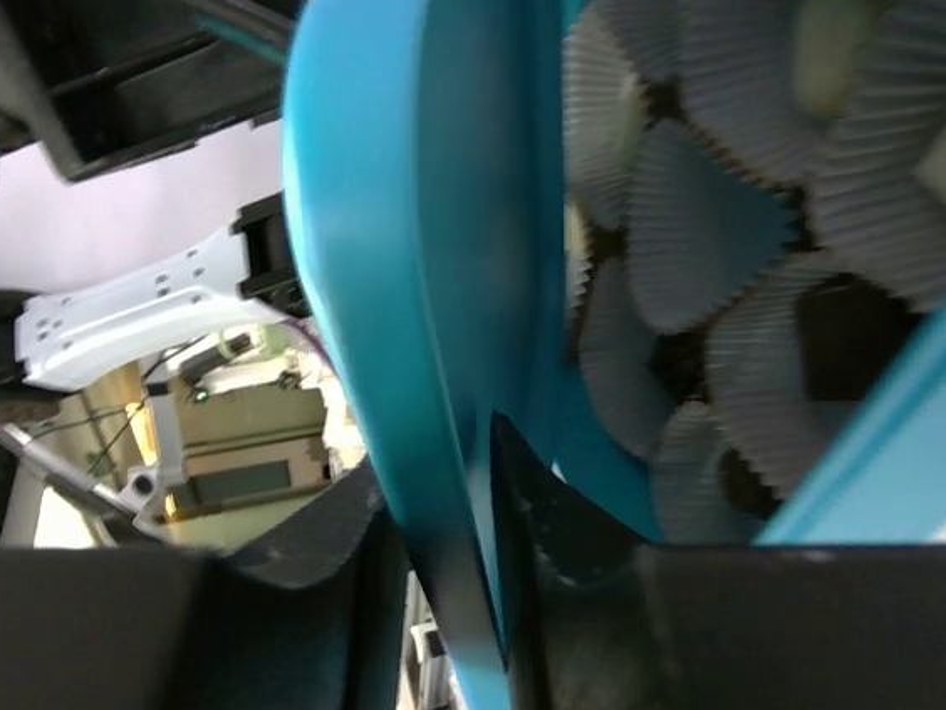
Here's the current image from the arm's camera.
The white pleated paper cup at (633,403) — depth?
A. 24.5 centimeters B. 40.9 centimeters

A

lateral offset of the white pleated paper cup at (633,403) from the gripper fingers?
A. left: 6.7 centimeters B. right: 6.7 centimeters

B

